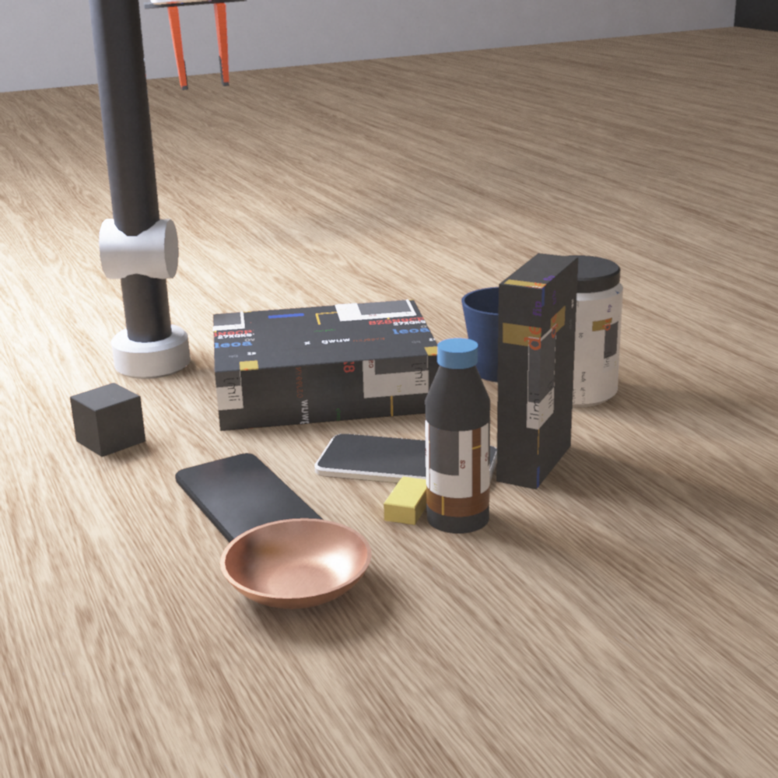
Q: The phone at (241, 494) closer than 2000 mm to the lens?
1: No
2: Yes
A: 2
Q: Tell me the distance from the viewpoint to the block at (406, 501).
1: 9347 mm
2: 4314 mm
3: 919 mm
4: 1991 mm
A: 3
Q: Compute the norm of the vector from the bowl at (296, 562) to the bottle at (457, 441).
1: 150 mm
2: 39 mm
3: 294 mm
4: 77 mm
A: 1
Q: What's the spatial distance between the phone at (241, 494) and the point at (635, 653)?
1: 646 mm
2: 354 mm
A: 2
Q: What is the depth separation between the bowl at (296, 562) and the point at (113, 341), the farther of the two?
1: 166 mm
2: 355 mm
3: 762 mm
A: 2
Q: Which is nearest the camera out of the point at (159, 290) and the bottle at (457, 441)?
1: the bottle at (457, 441)
2: the point at (159, 290)
A: 1
Q: Please identify which of the point at (120, 375) and the point at (635, 653) is nearest the camera.
1: the point at (120, 375)
2: the point at (635, 653)
A: 2
